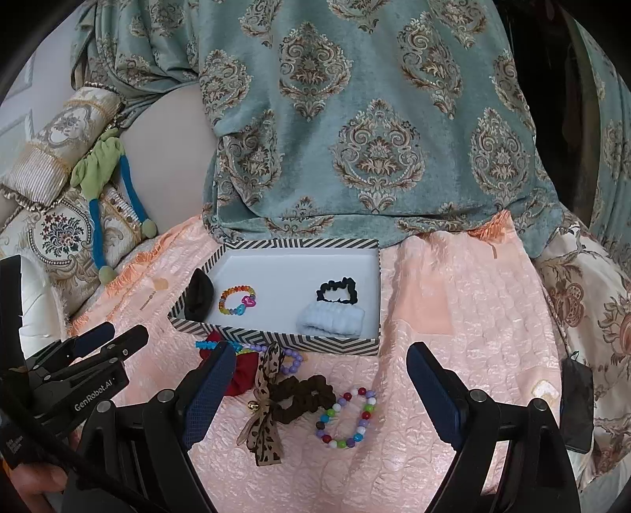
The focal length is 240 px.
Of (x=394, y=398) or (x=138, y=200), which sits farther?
(x=138, y=200)

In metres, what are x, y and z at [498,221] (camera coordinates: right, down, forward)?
(0.393, -0.127, 0.411)

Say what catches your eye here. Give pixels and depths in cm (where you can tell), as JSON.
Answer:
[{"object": "multicolour bead bracelet", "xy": [347, 416]}, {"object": "black scrunchie", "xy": [337, 292], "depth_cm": 39.1}, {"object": "leopard ribbon bow", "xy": [266, 414], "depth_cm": 22.9}, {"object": "teal patterned cloth", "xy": [355, 118], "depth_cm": 45.7}, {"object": "brown scrunchie", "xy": [304, 397], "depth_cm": 24.1}, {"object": "rainbow bead bracelet", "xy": [237, 301]}]

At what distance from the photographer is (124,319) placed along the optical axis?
15.89 inches

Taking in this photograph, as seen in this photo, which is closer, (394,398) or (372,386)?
(394,398)

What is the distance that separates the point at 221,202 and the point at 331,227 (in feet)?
0.971

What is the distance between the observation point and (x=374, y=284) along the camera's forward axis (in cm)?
39.5

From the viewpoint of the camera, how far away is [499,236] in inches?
16.43

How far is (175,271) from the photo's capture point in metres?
0.517

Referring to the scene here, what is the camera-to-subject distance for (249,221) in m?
0.595

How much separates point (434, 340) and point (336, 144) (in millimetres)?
449

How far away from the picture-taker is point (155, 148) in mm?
607

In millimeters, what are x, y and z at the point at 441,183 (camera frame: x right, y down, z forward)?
(268, -210, 448)

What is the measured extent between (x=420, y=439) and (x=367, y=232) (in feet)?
1.360

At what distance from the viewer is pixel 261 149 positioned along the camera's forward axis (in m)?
0.548

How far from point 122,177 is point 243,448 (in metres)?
1.000

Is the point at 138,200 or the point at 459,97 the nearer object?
the point at 459,97

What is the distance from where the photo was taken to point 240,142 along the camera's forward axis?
0.512 m
